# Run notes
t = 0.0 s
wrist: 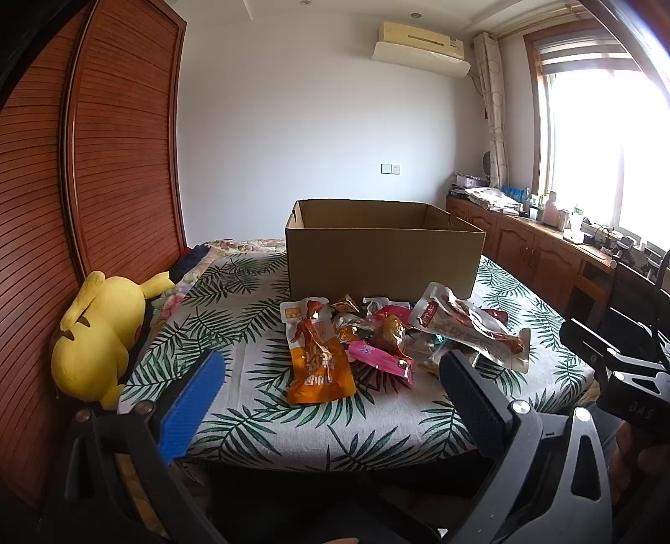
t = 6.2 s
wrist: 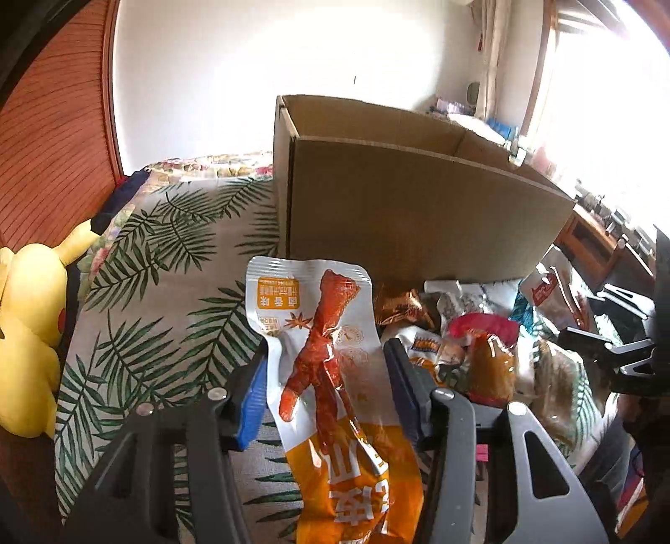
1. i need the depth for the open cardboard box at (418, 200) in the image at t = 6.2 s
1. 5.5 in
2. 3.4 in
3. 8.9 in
1. 5.5 in
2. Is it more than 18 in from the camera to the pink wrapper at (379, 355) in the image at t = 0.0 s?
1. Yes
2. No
2. No
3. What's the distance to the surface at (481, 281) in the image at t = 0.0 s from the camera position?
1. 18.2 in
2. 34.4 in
1. 18.2 in
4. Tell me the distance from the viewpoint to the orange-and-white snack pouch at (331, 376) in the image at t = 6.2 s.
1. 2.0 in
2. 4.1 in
2. 4.1 in
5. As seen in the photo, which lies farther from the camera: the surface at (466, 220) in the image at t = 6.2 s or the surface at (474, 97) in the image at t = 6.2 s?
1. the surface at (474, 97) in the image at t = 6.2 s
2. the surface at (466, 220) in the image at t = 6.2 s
1. the surface at (474, 97) in the image at t = 6.2 s
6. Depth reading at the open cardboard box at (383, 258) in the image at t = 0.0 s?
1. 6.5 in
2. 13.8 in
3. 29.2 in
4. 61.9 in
2. 13.8 in
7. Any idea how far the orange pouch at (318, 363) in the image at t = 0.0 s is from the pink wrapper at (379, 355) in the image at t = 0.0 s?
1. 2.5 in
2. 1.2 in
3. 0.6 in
1. 2.5 in
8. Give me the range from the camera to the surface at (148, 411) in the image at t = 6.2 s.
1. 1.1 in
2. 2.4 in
2. 2.4 in
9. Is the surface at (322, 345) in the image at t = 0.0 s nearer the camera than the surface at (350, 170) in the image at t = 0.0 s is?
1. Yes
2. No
1. Yes
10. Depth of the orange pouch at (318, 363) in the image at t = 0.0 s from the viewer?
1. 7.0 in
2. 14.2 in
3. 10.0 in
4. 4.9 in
3. 10.0 in
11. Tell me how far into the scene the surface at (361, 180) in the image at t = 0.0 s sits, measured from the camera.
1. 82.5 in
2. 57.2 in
1. 82.5 in
